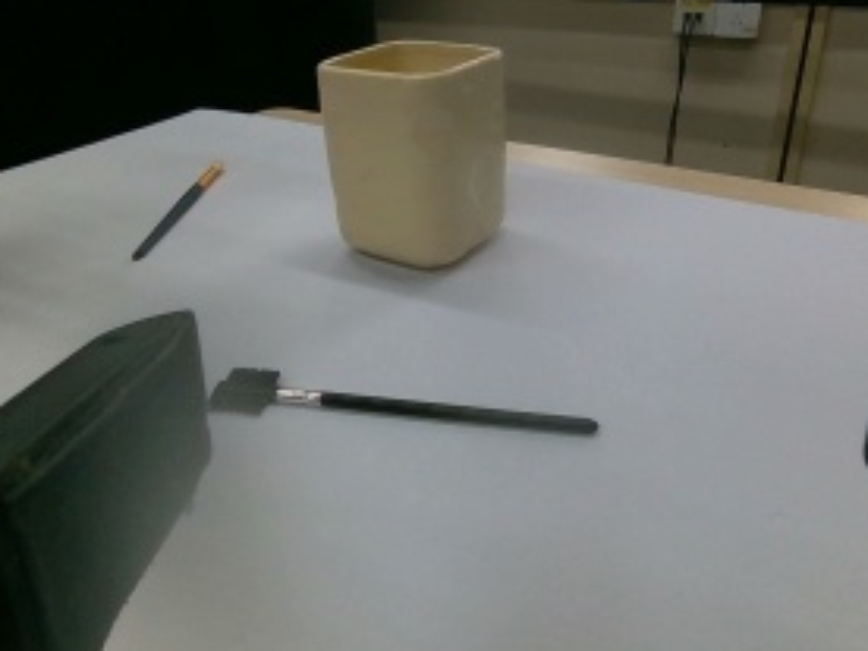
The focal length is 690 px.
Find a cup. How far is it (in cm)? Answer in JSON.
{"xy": [416, 152], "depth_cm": 34.7}
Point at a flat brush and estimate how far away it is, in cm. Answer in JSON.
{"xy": [438, 413], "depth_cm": 28.2}
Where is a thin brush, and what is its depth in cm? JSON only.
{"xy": [177, 209], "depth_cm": 48.4}
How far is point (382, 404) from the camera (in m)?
0.286
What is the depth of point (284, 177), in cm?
53.3
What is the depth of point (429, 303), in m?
0.360
